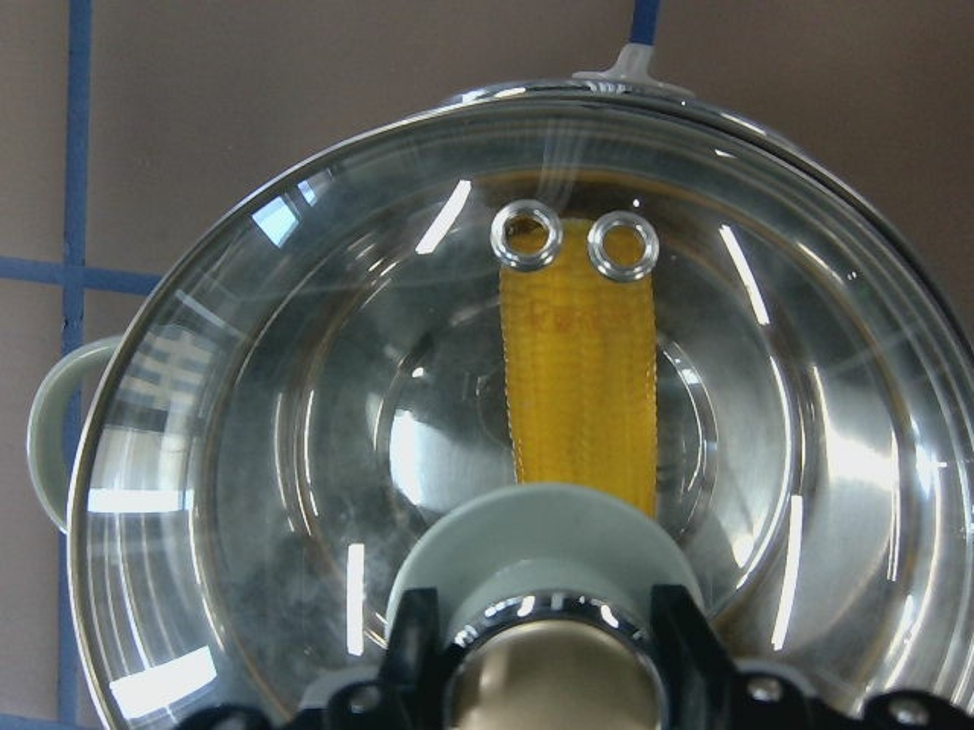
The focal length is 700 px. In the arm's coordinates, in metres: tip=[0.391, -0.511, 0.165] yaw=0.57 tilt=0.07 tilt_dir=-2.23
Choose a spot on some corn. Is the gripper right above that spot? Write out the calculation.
Corn: pixel (576, 327)
Where the gripper would land: (543, 624)
Offset right in the image ≈ 0.012 m
Offset up in the image ≈ 0.063 m
Image right, in the arm's axes = (cos(yaw), sin(yaw)) = (cos(0.57), sin(0.57)) = (0.842, 0.540)
Image up, in the arm's axes = (-sin(yaw), cos(yaw)) = (-0.540, 0.842)
Move = offset right · image right + offset up · image up = 0.012 · (0.842, 0.540) + 0.063 · (-0.540, 0.842) = (-0.024, 0.060) m
Target = tip + move = (0.391, -0.511) + (-0.024, 0.060) = (0.367, -0.451) m
Length of the move = √((-0.024)² + 0.060²) = 0.065 m
Lined up (within 0.02 m)? 0.065 ≥ 0.02, so no
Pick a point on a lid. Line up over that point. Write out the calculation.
Lid: pixel (299, 409)
Where the gripper would land: (543, 624)
Offset right in the image ≈ -0.088 m
Offset up in the image ≈ 0.033 m
Image right, in the arm's axes = (cos(yaw), sin(yaw)) = (cos(0.57), sin(0.57)) = (0.842, 0.540)
Image up, in the arm's axes = (-sin(yaw), cos(yaw)) = (-0.540, 0.842)
Move = offset right · image right + offset up · image up = -0.088 · (0.842, 0.540) + 0.033 · (-0.540, 0.842) = (-0.092, -0.020) m
Target = tip + move = (0.391, -0.511) + (-0.092, -0.020) = (0.299, -0.531) m
Length of the move = √((-0.092)² + (-0.020)²) = 0.094 m
Lined up before moving (within 0.02 m)? 0.094 ≥ 0.02, so no
